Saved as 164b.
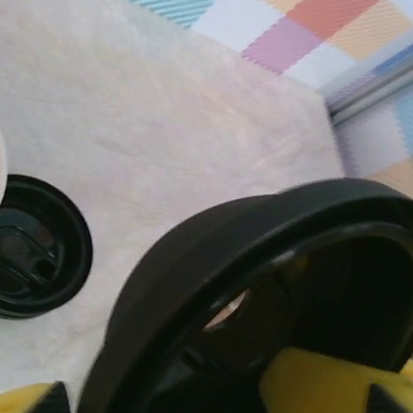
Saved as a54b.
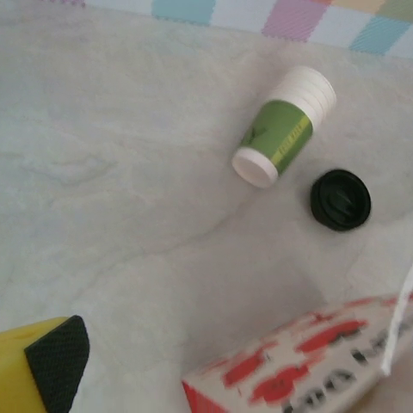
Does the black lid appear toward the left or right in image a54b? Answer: right
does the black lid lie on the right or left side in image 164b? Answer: left
